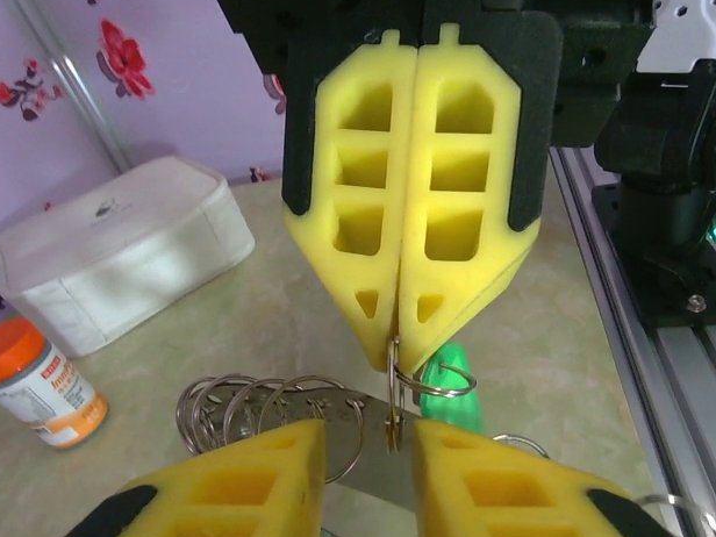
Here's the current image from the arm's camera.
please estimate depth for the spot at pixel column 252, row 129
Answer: Relative to the camera, the spot at pixel column 252, row 129 sits at a depth of 75.8 centimeters.
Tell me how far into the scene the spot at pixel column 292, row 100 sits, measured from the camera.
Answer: From the lens, the spot at pixel column 292, row 100 is about 9.3 centimeters away.
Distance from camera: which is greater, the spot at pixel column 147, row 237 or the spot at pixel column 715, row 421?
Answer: Between the spot at pixel column 147, row 237 and the spot at pixel column 715, row 421, the one lying at greater depth is the spot at pixel column 147, row 237.
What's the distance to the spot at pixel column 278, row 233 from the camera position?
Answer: The camera is separated from the spot at pixel column 278, row 233 by 59.5 centimeters.
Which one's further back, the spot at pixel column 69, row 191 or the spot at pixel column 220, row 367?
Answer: Out of the spot at pixel column 69, row 191 and the spot at pixel column 220, row 367, the one further from the camera is the spot at pixel column 69, row 191.
